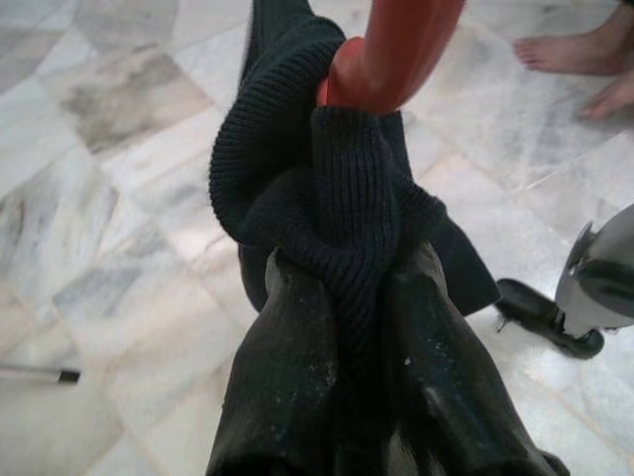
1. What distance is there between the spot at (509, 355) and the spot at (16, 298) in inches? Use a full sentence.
From the spot at (509, 355) to the spot at (16, 298) it is 37.8 in.
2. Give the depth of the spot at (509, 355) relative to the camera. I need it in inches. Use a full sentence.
The distance between the camera and the spot at (509, 355) comes out to 26.0 in.
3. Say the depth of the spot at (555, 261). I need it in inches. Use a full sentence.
Measured from the camera, the spot at (555, 261) is 28.3 in away.
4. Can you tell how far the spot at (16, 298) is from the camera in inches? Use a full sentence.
The spot at (16, 298) appears at a camera distance of 32.2 in.
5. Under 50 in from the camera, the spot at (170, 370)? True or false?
True.
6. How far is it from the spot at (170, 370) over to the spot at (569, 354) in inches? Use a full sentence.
The straight-line distance between the spot at (170, 370) and the spot at (569, 354) is 27.5 in.
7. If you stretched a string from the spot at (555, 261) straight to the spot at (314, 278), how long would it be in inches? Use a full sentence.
As the crow flies, the spot at (555, 261) to the spot at (314, 278) is 30.8 in.
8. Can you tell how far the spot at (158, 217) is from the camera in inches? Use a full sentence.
The estimated depth of the spot at (158, 217) from the camera is 33.6 in.
